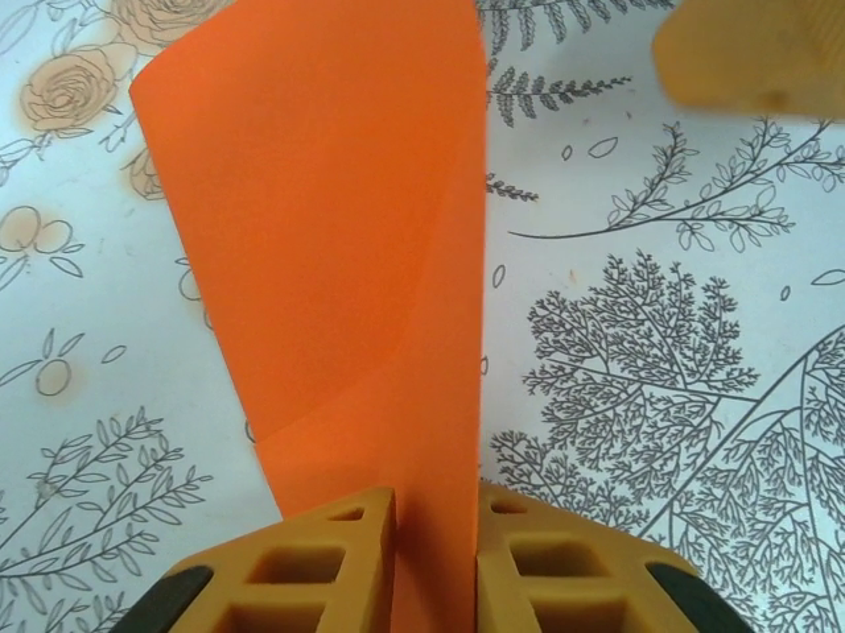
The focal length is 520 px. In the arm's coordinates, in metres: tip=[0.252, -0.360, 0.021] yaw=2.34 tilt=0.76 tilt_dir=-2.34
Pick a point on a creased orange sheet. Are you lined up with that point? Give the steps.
Creased orange sheet: at (314, 128)
Spot straight below the gripper: (427, 510)
Error right in the image: about -0.027 m
Error up in the image: about 0.090 m
Image right, in the arm's axes = (cos(yaw), sin(yaw)) = (cos(2.34), sin(2.34)) = (-0.696, 0.718)
Image up, in the arm's axes = (-sin(yaw), cos(yaw)) = (-0.718, -0.696)
Move = error right * image right + error up * image up = -0.027 * (-0.696, 0.718) + 0.090 * (-0.718, -0.696) = (-0.046, -0.082) m
New position = tip + move = (0.252, -0.360) + (-0.046, -0.082) = (0.206, -0.442) m
Distance to move = sqrt((-0.046)^2 + (-0.082)^2) = 0.094 m
Lined up (within 0.02 m)? 0.094 >= 0.02, so no
